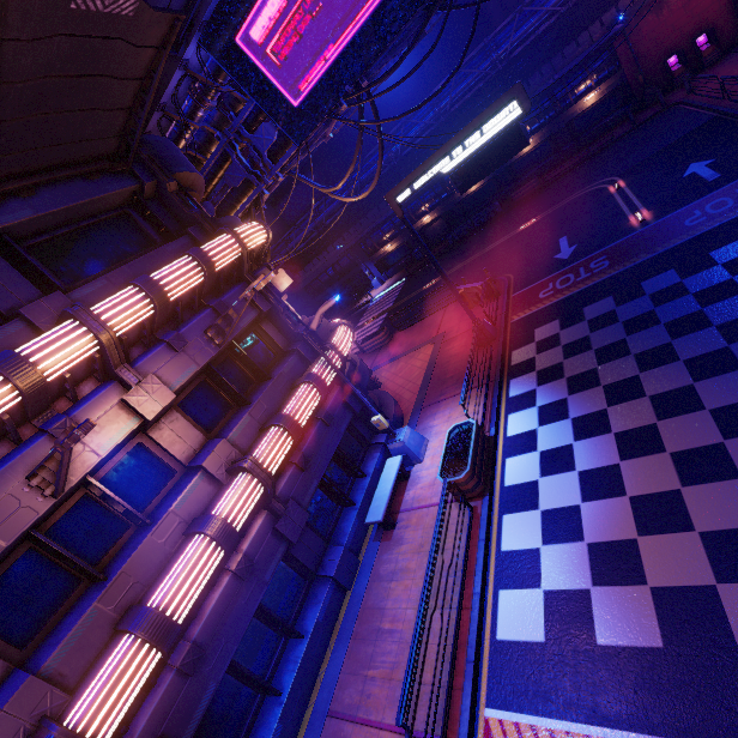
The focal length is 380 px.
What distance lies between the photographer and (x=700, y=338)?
9.65 m

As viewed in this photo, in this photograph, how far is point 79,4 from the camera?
619 cm

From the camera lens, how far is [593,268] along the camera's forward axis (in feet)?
51.3

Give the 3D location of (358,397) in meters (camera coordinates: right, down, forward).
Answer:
(-0.37, 1.01, 13.74)

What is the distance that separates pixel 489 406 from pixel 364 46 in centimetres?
1249

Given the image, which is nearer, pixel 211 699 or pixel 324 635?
pixel 211 699

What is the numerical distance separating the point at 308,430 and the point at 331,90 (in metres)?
11.9

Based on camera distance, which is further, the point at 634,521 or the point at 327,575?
the point at 327,575

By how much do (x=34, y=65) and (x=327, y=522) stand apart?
1218 centimetres

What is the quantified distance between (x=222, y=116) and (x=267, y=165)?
300 centimetres

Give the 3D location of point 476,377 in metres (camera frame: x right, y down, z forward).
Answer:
(4.12, 0.35, 14.79)

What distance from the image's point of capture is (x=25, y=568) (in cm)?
678

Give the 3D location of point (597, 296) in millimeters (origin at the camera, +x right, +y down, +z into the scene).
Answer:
(8294, -2633, 13993)

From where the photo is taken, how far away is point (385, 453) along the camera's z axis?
14100 millimetres

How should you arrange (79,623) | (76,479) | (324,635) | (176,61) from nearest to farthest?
(79,623) < (76,479) < (324,635) < (176,61)

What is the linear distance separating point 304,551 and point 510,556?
17.9 feet

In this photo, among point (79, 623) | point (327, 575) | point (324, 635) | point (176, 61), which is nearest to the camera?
point (79, 623)

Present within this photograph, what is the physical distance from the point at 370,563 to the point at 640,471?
23.5ft

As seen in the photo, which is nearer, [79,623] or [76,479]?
[79,623]

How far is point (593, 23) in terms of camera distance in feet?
95.7

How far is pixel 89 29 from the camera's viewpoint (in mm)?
6724

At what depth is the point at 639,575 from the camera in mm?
6690

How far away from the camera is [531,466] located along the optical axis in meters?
10.0
